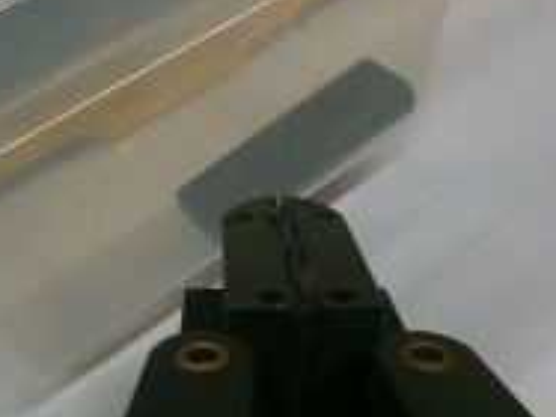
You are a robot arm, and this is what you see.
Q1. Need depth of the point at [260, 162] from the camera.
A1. Close to 14.7 centimeters.

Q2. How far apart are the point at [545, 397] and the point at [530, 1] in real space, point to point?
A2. Approximately 14.8 centimeters.

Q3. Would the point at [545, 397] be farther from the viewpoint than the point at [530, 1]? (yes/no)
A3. no

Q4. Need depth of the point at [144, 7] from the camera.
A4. Estimated at 7.9 centimeters.

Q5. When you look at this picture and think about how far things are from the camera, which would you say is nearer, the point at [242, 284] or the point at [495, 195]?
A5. The point at [242, 284], I think.

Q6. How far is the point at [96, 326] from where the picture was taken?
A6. That's 14.6 centimeters.

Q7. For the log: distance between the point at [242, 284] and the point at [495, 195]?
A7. Approximately 11.6 centimeters.

